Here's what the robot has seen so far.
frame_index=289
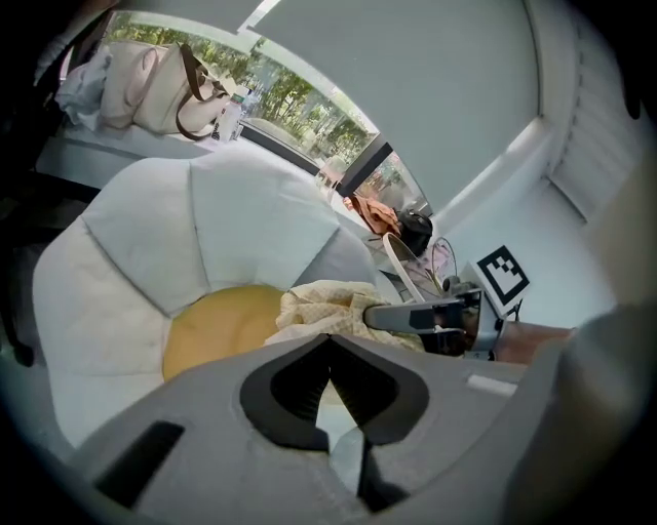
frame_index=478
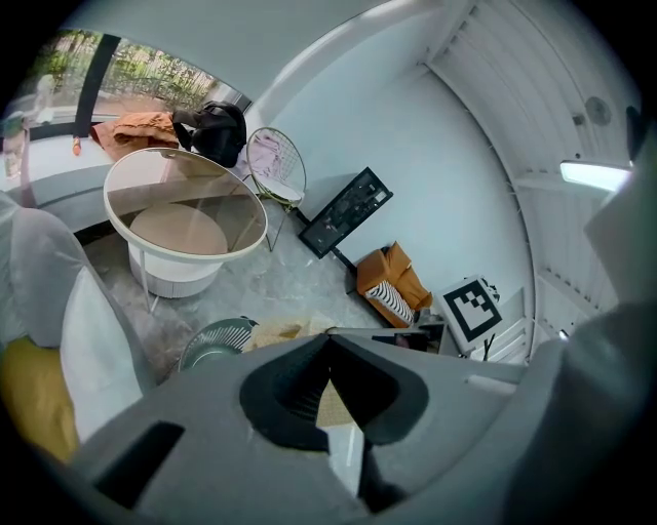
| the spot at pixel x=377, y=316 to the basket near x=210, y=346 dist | 1.921 m |
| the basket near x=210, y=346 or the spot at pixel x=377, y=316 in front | the basket near x=210, y=346 |
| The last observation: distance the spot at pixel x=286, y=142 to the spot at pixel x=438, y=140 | 1.835 m |
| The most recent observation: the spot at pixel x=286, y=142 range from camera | 0.946 m |
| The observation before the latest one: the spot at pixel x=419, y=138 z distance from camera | 0.659 m |
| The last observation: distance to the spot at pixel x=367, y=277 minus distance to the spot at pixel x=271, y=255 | 0.564 m |
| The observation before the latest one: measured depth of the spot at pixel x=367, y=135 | 0.813 m |
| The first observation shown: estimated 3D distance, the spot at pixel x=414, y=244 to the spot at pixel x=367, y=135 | 0.870 m |
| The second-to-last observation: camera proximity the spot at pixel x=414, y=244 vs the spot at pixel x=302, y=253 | the spot at pixel x=302, y=253 |
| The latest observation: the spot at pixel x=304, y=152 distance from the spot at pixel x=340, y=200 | 0.866 m |
